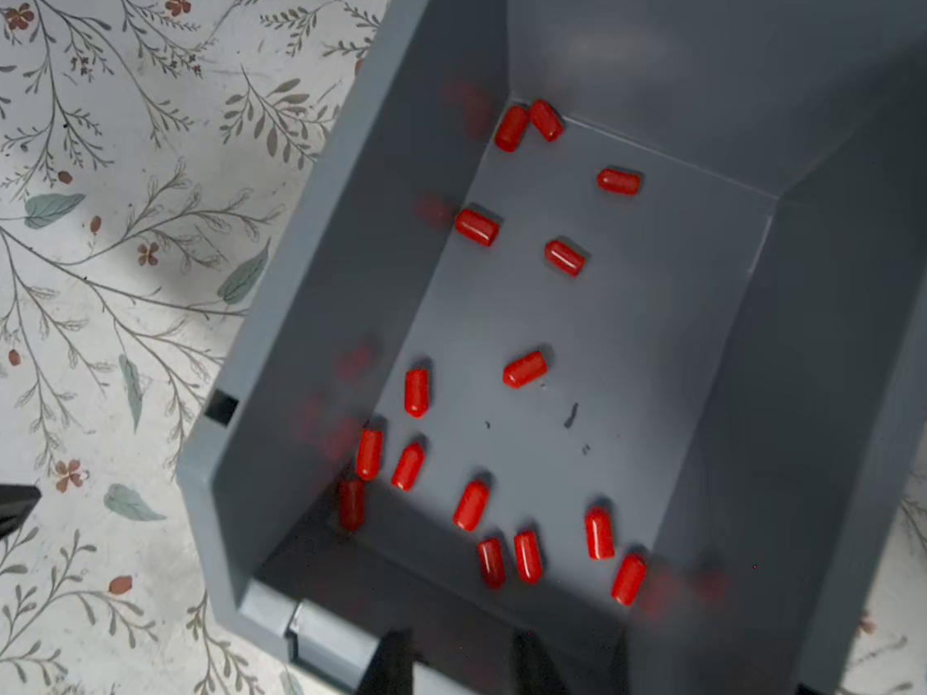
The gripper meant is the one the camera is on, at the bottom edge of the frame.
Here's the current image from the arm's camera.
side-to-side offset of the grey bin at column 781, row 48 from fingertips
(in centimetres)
10.0 right
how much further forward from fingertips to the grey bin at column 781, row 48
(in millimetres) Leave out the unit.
137
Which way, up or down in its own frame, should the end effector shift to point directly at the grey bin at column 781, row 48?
up
